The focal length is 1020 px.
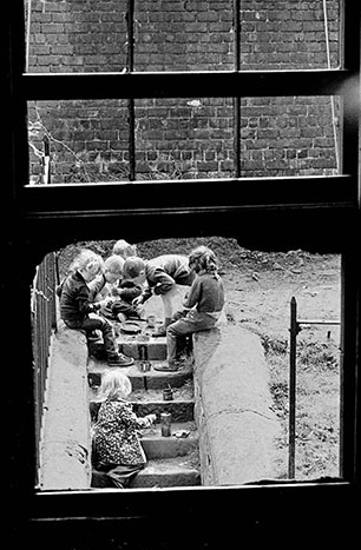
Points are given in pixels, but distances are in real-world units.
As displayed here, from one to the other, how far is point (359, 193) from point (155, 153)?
1.88 metres

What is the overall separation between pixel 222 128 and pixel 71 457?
7.84 feet

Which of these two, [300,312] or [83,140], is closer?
[83,140]

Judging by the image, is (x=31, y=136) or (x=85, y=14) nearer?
(x=85, y=14)

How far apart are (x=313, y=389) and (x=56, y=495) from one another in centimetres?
596

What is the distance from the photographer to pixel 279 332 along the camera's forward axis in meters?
10.9

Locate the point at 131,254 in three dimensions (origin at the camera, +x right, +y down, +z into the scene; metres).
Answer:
(-0.53, -0.22, 10.96)

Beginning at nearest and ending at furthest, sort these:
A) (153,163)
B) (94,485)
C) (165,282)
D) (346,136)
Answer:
(346,136), (153,163), (94,485), (165,282)

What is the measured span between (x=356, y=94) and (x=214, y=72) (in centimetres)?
53

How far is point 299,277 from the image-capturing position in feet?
40.7

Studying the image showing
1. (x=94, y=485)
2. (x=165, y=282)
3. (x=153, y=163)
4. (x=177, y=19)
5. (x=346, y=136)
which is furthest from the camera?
(x=165, y=282)

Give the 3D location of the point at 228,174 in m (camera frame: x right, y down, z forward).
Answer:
(0.30, -0.62, 6.34)

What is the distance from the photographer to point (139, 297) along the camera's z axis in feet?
34.9

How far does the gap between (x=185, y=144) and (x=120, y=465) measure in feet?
10.5

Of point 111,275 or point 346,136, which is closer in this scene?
point 346,136

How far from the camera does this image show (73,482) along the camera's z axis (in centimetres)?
609

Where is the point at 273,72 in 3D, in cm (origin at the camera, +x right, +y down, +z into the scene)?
(33, -73, 368)

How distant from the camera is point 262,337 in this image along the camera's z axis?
418 inches

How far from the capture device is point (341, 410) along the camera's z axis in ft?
13.0

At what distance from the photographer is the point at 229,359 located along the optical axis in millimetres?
8482

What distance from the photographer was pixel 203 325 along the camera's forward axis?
29.8ft

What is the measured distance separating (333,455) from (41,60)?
4.46m

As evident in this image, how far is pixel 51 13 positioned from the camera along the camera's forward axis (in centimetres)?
456
